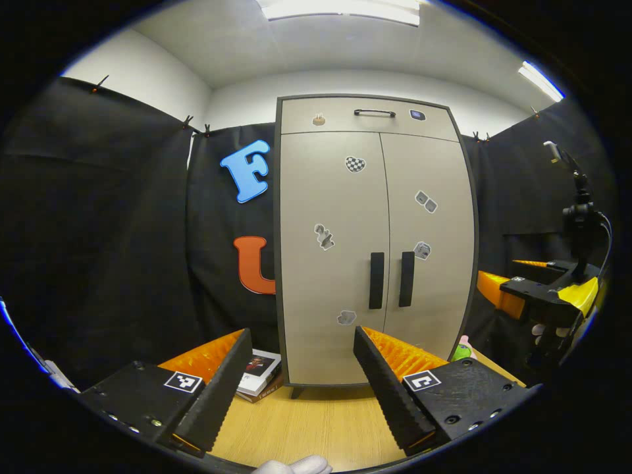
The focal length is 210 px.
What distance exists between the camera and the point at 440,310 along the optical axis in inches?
17.64

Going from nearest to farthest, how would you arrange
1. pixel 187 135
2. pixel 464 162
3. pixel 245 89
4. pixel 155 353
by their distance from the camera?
pixel 464 162 → pixel 155 353 → pixel 187 135 → pixel 245 89

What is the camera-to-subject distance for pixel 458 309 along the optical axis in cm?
44.9

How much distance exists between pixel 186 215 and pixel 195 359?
3.951 ft

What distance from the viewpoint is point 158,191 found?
84.5 centimetres

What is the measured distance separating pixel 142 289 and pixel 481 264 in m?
1.535

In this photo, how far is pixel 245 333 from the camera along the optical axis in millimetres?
138

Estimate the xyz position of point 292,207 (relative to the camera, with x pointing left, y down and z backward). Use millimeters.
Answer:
(57, -84, -514)

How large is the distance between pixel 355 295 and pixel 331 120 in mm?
540

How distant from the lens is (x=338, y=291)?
512 mm

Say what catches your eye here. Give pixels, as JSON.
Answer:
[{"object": "wooden table", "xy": [316, 428]}]

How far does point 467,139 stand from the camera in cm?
87.5

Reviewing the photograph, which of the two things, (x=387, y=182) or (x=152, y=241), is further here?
(x=152, y=241)

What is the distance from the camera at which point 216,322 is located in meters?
1.089

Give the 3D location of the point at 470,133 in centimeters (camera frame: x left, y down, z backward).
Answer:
(-108.8, -81.8, -100.6)

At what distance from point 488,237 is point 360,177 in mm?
669

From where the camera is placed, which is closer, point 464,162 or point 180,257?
point 464,162

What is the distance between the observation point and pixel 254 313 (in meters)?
1.094
